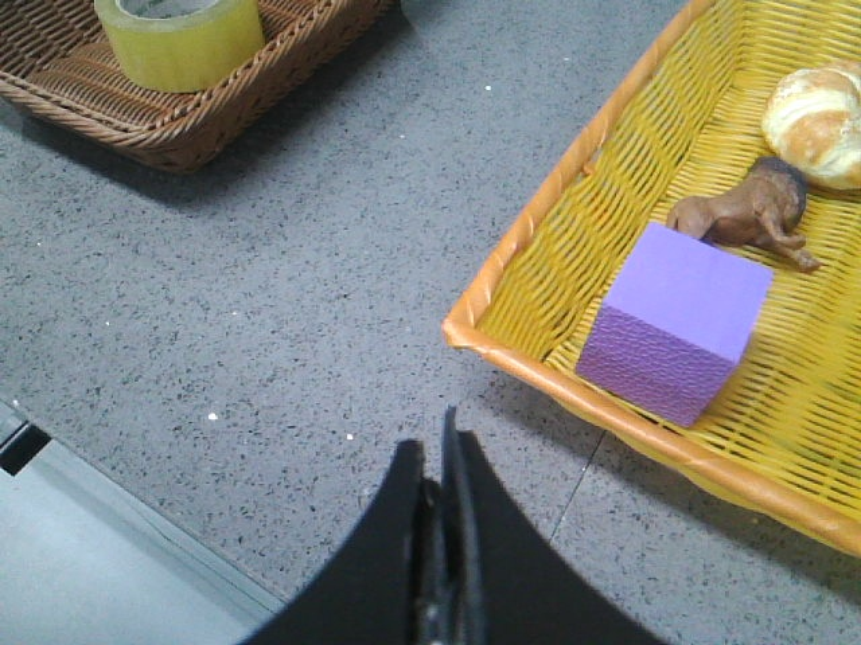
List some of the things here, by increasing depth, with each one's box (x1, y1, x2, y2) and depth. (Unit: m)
purple box: [576, 223, 772, 426], 0.286 m
yellow basket: [443, 0, 861, 555], 0.318 m
brown lion figurine: [667, 157, 821, 273], 0.373 m
bread roll: [761, 62, 861, 189], 0.397 m
yellow tape roll: [94, 0, 264, 93], 0.460 m
brown wicker basket: [0, 0, 394, 172], 0.522 m

